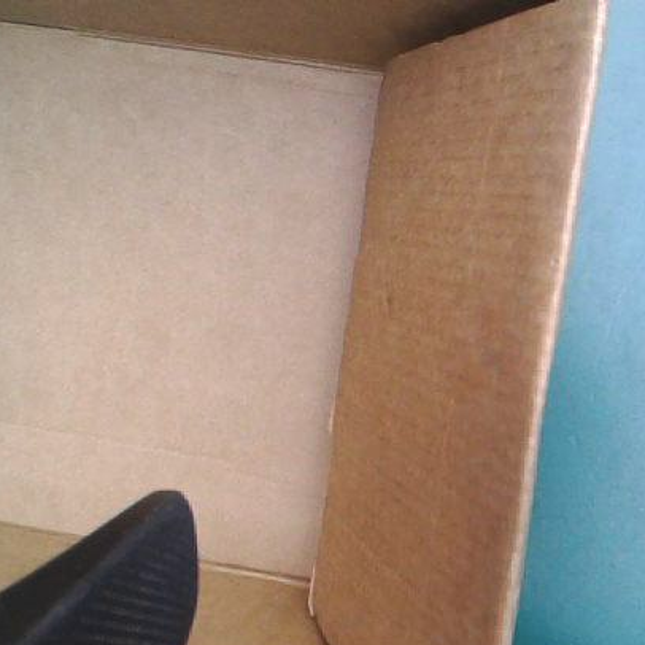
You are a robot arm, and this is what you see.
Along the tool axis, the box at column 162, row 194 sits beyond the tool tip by 7 inches.
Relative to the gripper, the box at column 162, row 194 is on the left.
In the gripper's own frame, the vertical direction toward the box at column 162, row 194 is up.
